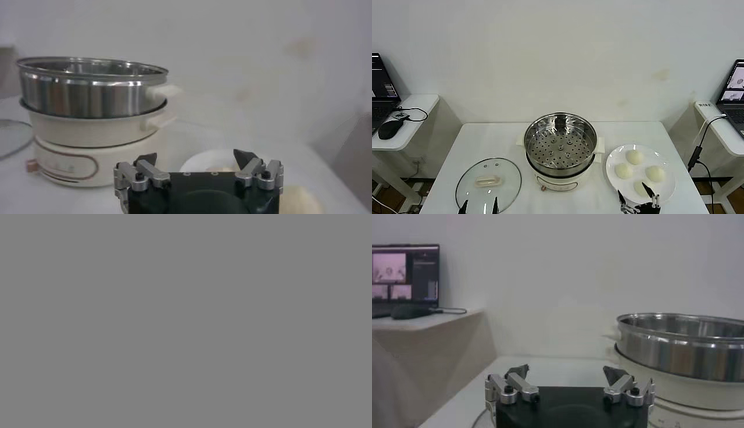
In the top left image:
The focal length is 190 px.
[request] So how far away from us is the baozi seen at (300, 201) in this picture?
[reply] The depth is 0.35 m.
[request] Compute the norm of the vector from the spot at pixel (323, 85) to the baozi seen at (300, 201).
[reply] Roughly 0.45 m.
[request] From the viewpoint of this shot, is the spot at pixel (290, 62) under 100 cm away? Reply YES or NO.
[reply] YES
